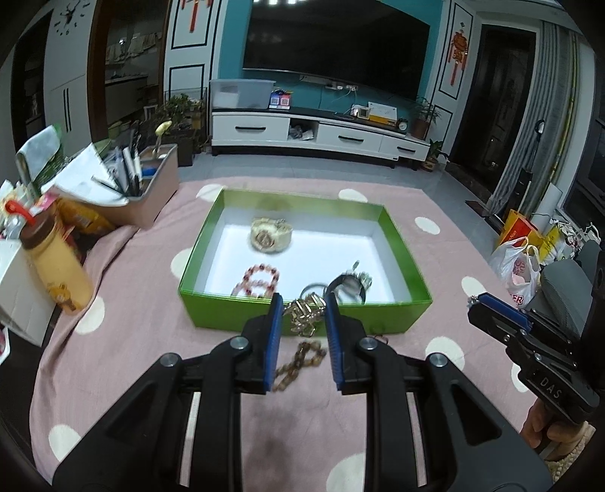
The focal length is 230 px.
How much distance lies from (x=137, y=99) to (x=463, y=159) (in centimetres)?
471.2

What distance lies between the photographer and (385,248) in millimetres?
368

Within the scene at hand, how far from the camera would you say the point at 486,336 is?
27.4 cm

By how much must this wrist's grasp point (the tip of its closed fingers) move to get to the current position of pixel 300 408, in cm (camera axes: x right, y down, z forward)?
(-0.2, 13.8, 6.3)

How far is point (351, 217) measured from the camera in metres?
0.397

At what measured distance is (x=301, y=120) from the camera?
1746mm

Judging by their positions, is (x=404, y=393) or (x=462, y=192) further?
(x=462, y=192)

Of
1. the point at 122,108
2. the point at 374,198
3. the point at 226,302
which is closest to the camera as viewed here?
the point at 226,302

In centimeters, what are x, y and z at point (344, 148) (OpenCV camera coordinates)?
(36.4, -78.7, 188.0)

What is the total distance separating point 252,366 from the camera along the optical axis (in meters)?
0.069

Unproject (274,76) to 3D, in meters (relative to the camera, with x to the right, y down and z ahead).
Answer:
(-0.238, -1.398, 1.629)

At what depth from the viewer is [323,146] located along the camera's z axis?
1.836m

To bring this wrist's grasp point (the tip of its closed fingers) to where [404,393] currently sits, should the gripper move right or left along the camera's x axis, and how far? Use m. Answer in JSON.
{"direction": "right", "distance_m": 0.030}

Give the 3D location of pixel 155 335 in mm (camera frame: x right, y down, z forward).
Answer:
(-176, 115, 221)

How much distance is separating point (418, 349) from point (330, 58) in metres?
2.120

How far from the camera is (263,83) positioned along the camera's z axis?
140.6cm

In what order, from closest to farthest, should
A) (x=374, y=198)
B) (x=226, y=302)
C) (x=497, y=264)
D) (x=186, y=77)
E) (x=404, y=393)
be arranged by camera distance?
(x=404, y=393) → (x=226, y=302) → (x=374, y=198) → (x=497, y=264) → (x=186, y=77)

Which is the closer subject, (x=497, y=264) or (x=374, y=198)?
(x=374, y=198)

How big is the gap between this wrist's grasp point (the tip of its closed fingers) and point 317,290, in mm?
188

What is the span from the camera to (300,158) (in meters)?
1.882

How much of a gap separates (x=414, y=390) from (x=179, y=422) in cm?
8.0

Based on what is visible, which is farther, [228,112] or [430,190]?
[430,190]

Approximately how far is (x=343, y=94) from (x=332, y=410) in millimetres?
2256

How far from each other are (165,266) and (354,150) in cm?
191.9

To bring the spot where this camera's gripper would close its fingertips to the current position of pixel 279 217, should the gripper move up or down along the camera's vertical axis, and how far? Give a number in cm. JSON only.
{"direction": "up", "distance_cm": 7.3}

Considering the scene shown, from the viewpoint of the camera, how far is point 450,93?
6.026 feet

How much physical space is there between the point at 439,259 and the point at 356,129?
1.681 metres
